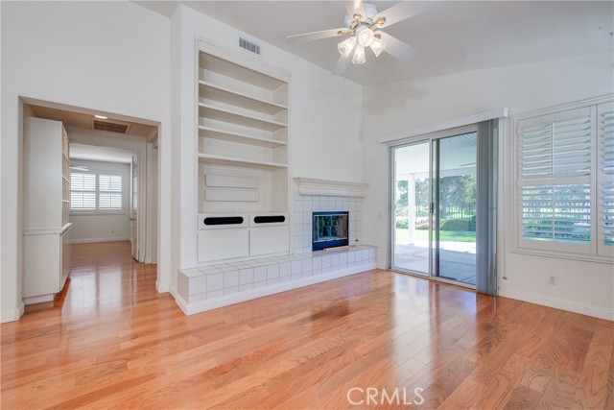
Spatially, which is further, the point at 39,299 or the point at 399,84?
the point at 399,84

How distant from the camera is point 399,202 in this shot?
4.33 meters

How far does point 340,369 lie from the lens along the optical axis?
1738mm

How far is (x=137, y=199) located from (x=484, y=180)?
18.0 feet

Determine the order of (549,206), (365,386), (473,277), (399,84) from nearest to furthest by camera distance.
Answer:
(365,386) → (549,206) → (473,277) → (399,84)

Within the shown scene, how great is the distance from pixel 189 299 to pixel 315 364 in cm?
144

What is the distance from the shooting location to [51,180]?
281 cm

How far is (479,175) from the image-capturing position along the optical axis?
3270 mm

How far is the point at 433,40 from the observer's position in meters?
2.91

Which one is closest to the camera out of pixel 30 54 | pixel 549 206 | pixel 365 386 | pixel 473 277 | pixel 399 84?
pixel 365 386

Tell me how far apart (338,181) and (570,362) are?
302cm

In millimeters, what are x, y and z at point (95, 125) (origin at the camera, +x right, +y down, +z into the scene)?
(-3286, -1237, 4203)

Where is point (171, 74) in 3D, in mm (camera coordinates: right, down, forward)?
(-1565, -1504, 3119)

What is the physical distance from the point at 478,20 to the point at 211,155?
116 inches

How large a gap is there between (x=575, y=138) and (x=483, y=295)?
1882mm

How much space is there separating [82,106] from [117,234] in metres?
6.76

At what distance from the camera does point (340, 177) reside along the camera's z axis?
4.39m

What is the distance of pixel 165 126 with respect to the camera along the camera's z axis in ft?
10.3

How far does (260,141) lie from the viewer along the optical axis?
145 inches

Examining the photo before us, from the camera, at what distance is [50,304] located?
275 cm

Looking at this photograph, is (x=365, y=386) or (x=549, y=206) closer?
(x=365, y=386)

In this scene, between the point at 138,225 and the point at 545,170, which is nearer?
the point at 545,170

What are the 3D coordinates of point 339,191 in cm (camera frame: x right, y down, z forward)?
(50, -21, 424)
